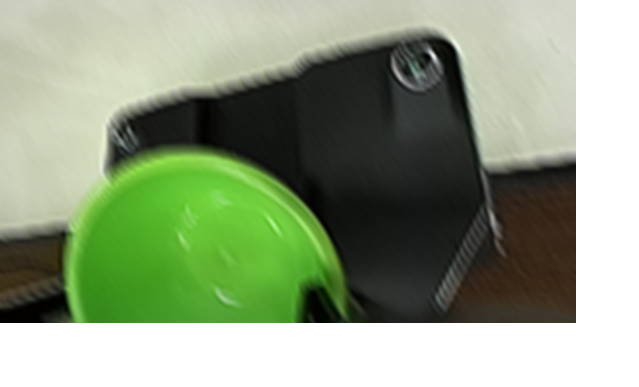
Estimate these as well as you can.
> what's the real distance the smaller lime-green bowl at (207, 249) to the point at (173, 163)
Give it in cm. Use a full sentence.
The Euclidean distance from the smaller lime-green bowl at (207, 249) to the point at (173, 163) measures 5.5 centimeters.
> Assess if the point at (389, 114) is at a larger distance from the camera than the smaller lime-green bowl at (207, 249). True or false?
True
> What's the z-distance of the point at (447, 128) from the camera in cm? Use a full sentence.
The distance from the camera to the point at (447, 128) is 39.0 centimeters.
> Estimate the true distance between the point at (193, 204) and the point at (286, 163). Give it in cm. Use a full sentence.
Between the point at (193, 204) and the point at (286, 163), the distance is 32.8 centimeters.
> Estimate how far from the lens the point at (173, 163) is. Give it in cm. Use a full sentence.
In this image, the depth of the point at (173, 163) is roughly 14.6 centimeters.
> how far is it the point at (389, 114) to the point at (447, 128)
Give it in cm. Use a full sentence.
The Euclidean distance from the point at (389, 114) to the point at (447, 128) measures 7.3 centimeters.
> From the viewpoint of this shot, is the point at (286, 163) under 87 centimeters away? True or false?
True
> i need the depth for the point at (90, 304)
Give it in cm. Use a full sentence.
The estimated depth of the point at (90, 304) from the camera is 14.7 centimeters.
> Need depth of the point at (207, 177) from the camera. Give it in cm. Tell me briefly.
The depth at the point at (207, 177) is 15.8 centimeters.
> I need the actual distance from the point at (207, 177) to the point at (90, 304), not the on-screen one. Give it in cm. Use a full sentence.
The estimated distance from the point at (90, 304) to the point at (207, 177) is 8.0 centimeters.
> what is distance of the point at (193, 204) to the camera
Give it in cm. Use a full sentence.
Looking through the camera, the point at (193, 204) is about 17.1 centimeters away.
